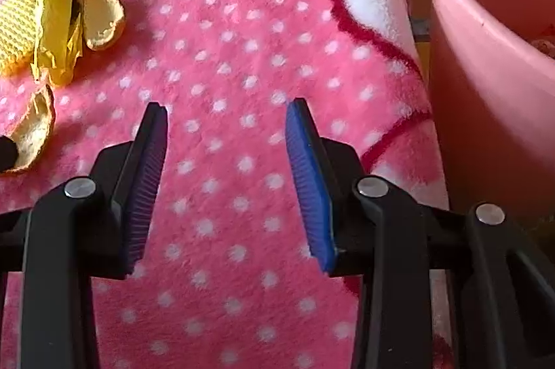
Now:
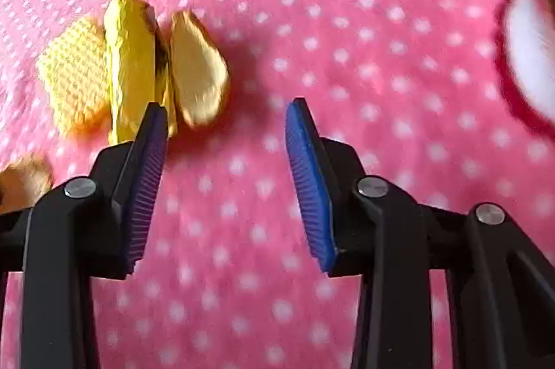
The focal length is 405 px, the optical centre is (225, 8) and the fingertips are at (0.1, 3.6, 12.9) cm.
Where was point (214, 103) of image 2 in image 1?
[111, 35]
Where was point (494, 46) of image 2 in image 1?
out of view
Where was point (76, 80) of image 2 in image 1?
[11, 32]
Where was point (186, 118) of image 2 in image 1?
[89, 46]
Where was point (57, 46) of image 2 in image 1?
out of view
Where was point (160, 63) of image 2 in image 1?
[75, 12]
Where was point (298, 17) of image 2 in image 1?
out of view
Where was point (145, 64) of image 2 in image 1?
[62, 12]
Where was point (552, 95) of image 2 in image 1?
[375, 12]
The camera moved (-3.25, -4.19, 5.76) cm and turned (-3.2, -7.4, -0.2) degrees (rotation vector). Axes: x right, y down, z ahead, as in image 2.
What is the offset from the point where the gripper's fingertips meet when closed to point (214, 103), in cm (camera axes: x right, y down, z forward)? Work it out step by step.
Match in image 1: (111, 35)
Lens distortion: small
Corrected for the turn = (111, 35) rotated by (3.2, 7.4, 0.2) degrees = (166, 12)
Parallax in y = 12 - 103 = -91 px
Pixels from centre = 12 - 8 = 4 px
Depth = (focal length × move down - pixels from centre × move ahead) / parallax = (405 × (-4.19) - 4 × 5.76) / (-91) = (-1696.95 - 23.04) / (-91) = -1719.99 / (-91) = 18.9 cm
Right of the camera = (x - centre x) × depth / focal length = (214 - 225) × 18.9 / 405 = -0.5 cm
Down from the camera = (y - centre y) × depth / focal length = (103 - 8) × 18.9 / 405 = 4.4 cm
From the fingertips = (right, down, depth) - fingertips = (-0.5, 4.4, 18.9) - (0.1, 3.6, 12.9) = (-0.6, 0.8, 6.0) cm
If I closed now, would that point be between the fingertips? no
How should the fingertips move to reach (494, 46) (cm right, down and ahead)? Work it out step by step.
Match in image 1: out of view, so can't triangulate
Depth ≈ 14.8 cm
Right of the camera ≈ 11.7 cm
Down from the camera ≈ 1.7 cm
From the fingertips = (right, down, depth) - fingertips = (11.7, 1.7, 14.8) - (0.1, 3.6, 12.9) = (11.6, -1.9, 1.9) cm
If I closed now, would that point be between the fingertips? no
